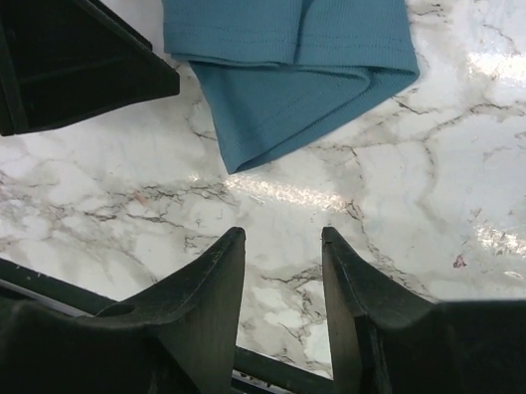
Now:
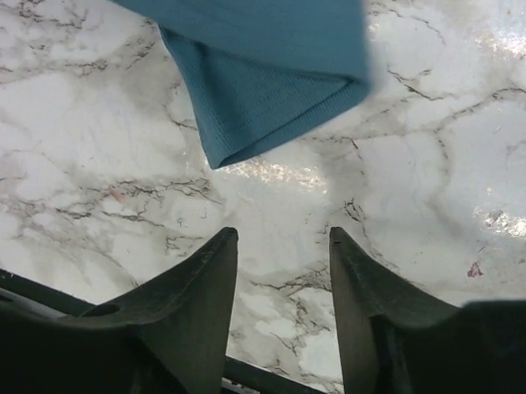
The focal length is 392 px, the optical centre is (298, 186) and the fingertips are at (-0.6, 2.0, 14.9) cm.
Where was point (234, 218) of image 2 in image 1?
[247, 218]
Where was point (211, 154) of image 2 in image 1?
[228, 160]
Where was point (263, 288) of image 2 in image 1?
[273, 281]
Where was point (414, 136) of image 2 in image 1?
[404, 145]
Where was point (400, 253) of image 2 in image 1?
[394, 247]
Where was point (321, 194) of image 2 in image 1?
[325, 196]
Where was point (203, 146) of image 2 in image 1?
[221, 154]
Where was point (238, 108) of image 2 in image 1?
[253, 120]
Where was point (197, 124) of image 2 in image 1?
[216, 135]
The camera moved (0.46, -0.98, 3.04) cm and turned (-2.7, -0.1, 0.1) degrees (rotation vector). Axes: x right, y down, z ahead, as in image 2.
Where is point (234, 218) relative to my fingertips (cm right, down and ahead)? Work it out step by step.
Match in image 1: (247, 218)
Lens distortion: small
With the camera's turn undone = (247, 218) rotated by (2.7, 0.1, -0.1) degrees = (248, 200)
Shift in y = 200 − 218 = -18 px
Pixels from centre = 200 − 186 = 14 px
Depth = (focal length × move down − pixels from centre × move ahead) / shift = (392 × (-0.98) − 14 × 3.04) / (-18) = (-384.16 − 42.56) / (-18) = -426.72 / (-18) = 23.7 cm
Right of the camera = (x − centre x) × depth / focal length = (234 − 298) × 23.7 / 392 = -3.9 cm
Down from the camera = (y − centre y) × depth / focal length = (218 − 186) × 23.7 / 392 = 1.9 cm
Offset = (right, down, depth) − fingertips = (-3.9, 1.9, 23.7) − (-0.6, 2.0, 14.9) = (-3.3, -0.1, 8.8) cm
Between the fingers? no
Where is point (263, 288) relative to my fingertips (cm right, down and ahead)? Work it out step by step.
Match in image 1: (273, 281)
Lens distortion: small
With the camera's turn undone = (273, 281) rotated by (2.7, 0.1, -0.1) degrees = (274, 262)
Shift in y = 262 − 288 = -26 px
Pixels from centre = 262 − 186 = 76 px
Depth = (focal length × move down − pixels from centre × move ahead) / shift = (392 × (-0.98) − 76 × 3.04) / (-26) = (-384.16 − 231.04) / (-26) = -615.2 / (-26) = 23.7 cm
Right of the camera = (x − centre x) × depth / focal length = (263 − 298) × 23.7 / 392 = -2.1 cm
Down from the camera = (y − centre y) × depth / focal length = (288 − 186) × 23.7 / 392 = 6.2 cm
Offset = (right, down, depth) − fingertips = (-2.1, 6.2, 23.7) − (-0.6, 2.0, 14.9) = (-1.5, 4.2, 8.8) cm
Between the fingers? no
